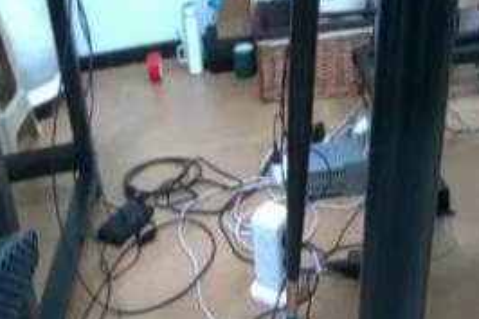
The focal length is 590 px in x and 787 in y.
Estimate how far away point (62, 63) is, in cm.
166.5
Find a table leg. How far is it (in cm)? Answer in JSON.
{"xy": [416, 15], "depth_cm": 33.4}
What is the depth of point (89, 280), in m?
1.516
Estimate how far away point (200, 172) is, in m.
1.864
